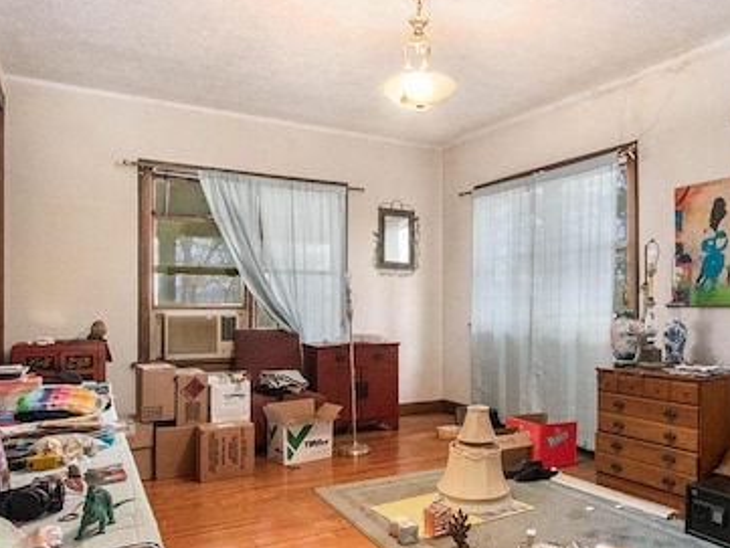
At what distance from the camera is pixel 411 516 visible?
3.10 m

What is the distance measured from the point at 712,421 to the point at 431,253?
11.7 ft

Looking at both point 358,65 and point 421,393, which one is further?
point 421,393

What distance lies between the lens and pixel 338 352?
516 centimetres

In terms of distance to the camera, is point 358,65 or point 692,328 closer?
point 692,328

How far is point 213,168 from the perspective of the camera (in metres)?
5.27

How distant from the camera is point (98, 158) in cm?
499

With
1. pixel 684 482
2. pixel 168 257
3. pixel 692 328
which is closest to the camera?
pixel 684 482

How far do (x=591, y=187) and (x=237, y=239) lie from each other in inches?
113

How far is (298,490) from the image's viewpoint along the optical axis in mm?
3675

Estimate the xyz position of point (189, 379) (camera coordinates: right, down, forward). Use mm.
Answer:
(-1122, 707, 4177)

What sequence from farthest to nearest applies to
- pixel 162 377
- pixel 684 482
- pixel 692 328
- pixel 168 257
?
pixel 168 257, pixel 162 377, pixel 692 328, pixel 684 482

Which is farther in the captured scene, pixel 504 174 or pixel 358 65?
pixel 504 174

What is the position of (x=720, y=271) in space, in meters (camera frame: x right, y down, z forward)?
(2.11, -0.02, 3.29)

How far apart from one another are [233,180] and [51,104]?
130cm

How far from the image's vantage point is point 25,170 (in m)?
4.80

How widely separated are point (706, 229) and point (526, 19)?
1622 millimetres

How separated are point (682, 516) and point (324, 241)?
368 cm

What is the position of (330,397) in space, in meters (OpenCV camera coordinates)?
(-0.26, 1.04, 5.08)

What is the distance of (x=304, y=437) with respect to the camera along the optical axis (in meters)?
4.29

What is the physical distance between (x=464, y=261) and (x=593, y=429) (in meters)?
2.21

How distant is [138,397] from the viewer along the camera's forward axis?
4407mm

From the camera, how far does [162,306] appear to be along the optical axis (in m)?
5.15
